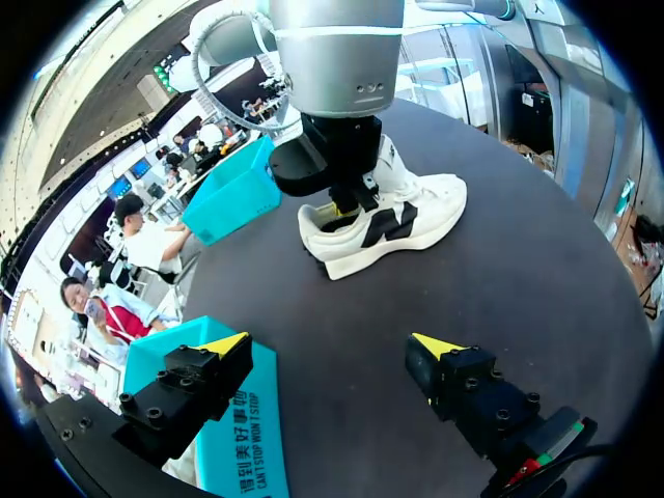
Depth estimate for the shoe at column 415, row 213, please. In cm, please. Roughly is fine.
Relative to the camera, the shoe at column 415, row 213 sits at a depth of 30 centimeters.
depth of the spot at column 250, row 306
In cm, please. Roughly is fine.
In camera coordinates, the spot at column 250, row 306 has a depth of 41 centimeters.
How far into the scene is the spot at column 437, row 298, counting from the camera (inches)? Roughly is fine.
The estimated depth of the spot at column 437, row 298 from the camera is 11 inches.
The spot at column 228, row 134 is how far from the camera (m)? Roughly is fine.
The spot at column 228, row 134 is at a depth of 4.21 meters.
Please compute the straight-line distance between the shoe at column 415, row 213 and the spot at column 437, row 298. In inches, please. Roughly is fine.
Taking depth into account, the shoe at column 415, row 213 and the spot at column 437, row 298 are 5 inches apart.
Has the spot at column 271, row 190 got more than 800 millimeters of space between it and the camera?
Nope.
